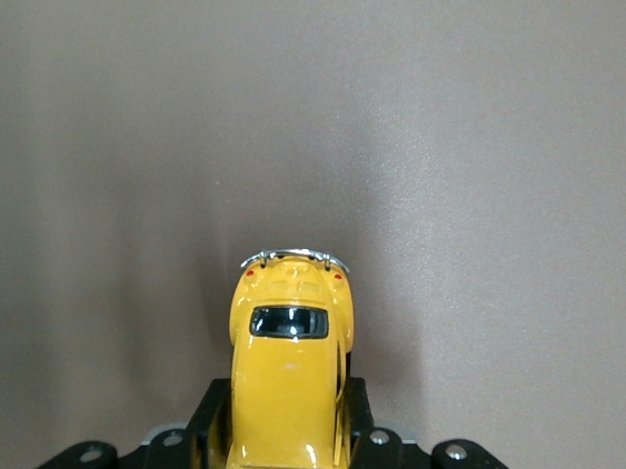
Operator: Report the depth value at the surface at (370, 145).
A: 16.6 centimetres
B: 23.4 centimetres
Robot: A: 16.6 centimetres
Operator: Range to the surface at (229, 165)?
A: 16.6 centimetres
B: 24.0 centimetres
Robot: A: 16.6 centimetres
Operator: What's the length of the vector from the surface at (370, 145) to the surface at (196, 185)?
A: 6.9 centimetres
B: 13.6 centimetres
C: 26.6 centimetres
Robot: A: 6.9 centimetres
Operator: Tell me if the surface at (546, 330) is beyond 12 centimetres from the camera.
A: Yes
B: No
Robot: A: Yes
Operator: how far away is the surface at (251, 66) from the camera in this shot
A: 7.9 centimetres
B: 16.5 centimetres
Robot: B: 16.5 centimetres
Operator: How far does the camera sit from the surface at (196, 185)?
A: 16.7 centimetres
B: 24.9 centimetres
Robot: A: 16.7 centimetres
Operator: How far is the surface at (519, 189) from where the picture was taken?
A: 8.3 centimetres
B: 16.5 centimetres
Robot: B: 16.5 centimetres
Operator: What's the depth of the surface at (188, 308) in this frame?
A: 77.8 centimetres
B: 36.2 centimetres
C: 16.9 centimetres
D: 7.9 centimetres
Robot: C: 16.9 centimetres
